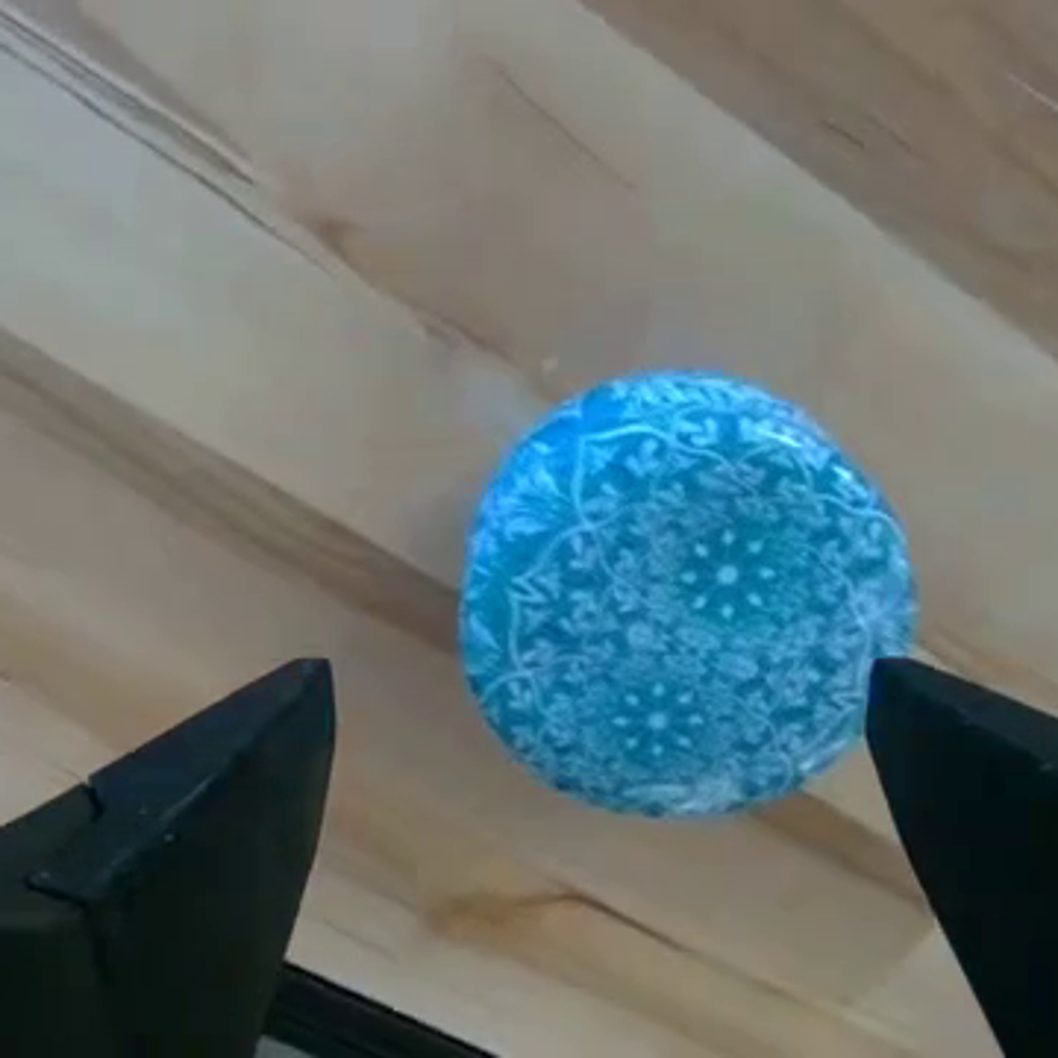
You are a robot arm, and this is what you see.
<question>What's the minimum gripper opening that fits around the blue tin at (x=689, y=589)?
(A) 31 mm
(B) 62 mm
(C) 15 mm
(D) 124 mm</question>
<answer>(B)</answer>
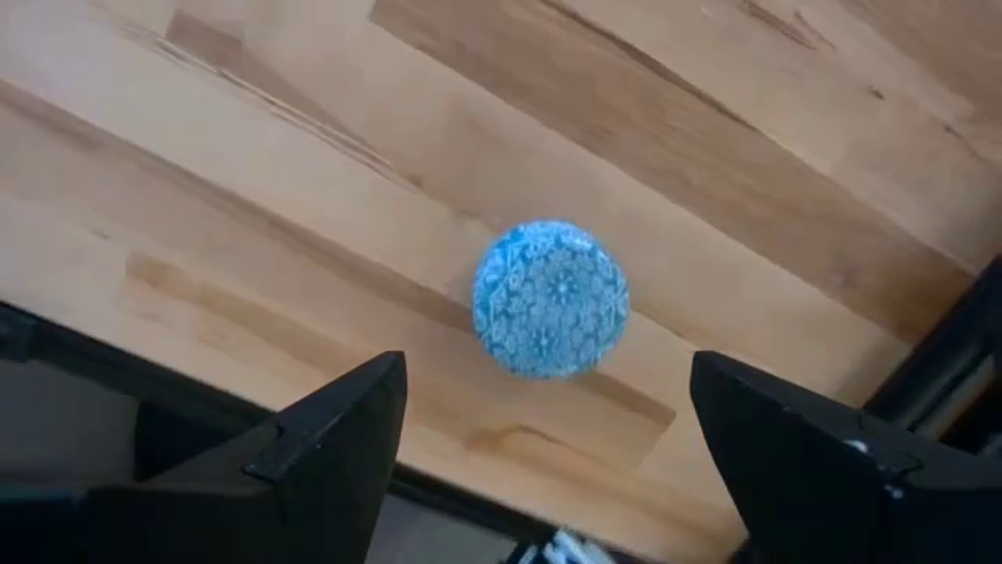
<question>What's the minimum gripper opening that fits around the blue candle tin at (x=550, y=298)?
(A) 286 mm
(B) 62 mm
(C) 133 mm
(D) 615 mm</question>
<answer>(B)</answer>
